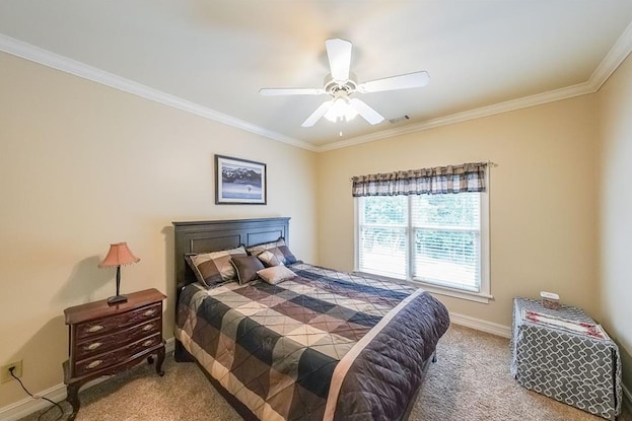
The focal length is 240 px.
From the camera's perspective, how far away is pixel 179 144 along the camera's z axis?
2.60 metres

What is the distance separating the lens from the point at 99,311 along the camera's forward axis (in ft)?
5.81

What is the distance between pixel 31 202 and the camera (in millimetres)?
1756

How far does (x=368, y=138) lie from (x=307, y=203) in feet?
4.89

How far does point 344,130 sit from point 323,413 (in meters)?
3.30

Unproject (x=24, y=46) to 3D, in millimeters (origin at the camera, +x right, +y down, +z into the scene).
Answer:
(-2096, -1182, 1720)

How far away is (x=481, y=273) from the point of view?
284 centimetres

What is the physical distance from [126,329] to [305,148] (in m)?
3.35

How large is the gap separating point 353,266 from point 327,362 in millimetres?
2775

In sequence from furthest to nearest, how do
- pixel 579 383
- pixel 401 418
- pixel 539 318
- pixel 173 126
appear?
pixel 173 126, pixel 539 318, pixel 579 383, pixel 401 418

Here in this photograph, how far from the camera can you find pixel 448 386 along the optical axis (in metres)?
1.94

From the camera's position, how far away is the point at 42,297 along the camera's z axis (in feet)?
5.87

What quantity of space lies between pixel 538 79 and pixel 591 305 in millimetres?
2208

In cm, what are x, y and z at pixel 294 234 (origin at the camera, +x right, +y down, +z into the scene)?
(-36, 41, 397)

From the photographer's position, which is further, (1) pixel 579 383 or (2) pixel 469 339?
(2) pixel 469 339

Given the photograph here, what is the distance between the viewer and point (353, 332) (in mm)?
1530

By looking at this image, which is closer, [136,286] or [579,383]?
[579,383]

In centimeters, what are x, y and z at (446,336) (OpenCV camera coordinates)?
(151, 145, 271)

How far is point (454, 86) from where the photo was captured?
2334 mm

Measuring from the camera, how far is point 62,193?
74.0 inches

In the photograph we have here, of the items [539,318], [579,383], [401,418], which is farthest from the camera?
[539,318]

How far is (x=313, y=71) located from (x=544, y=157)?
2.54 m

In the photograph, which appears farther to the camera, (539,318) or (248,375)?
(539,318)
